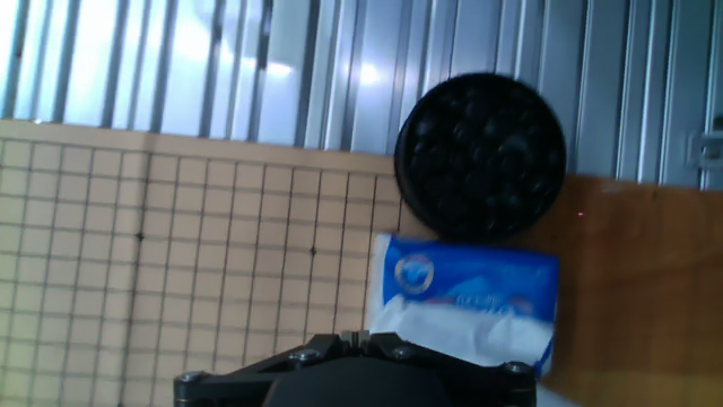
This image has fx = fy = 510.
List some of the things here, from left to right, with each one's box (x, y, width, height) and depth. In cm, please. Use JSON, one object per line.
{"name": "blue tissue pack", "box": [382, 236, 177, 86], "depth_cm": 39.7}
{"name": "black round bowl", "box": [394, 73, 172, 169], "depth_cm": 40.5}

